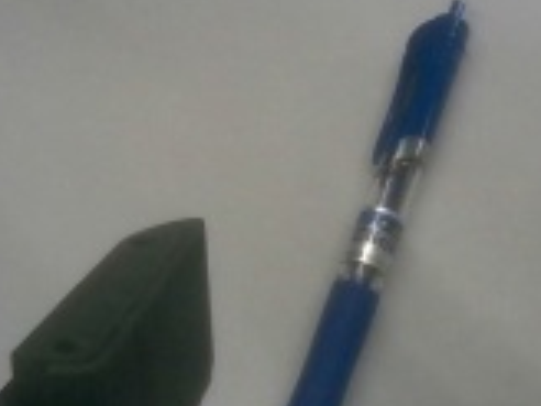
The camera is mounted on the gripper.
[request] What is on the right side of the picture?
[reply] It is a blue click pen with a clear and silver middle section.
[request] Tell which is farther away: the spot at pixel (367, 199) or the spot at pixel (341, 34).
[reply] The spot at pixel (341, 34).
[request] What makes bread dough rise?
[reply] Yeast
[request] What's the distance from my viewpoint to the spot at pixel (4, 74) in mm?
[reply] About 227 mm.
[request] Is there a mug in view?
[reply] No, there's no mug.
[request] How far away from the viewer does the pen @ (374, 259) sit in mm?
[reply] About 169 mm.
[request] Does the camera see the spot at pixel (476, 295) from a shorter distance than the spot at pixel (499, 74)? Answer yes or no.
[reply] Yes.
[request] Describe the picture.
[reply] A blue pen lies on a plain pale surface, with a dark green gripper finger at the lower left.
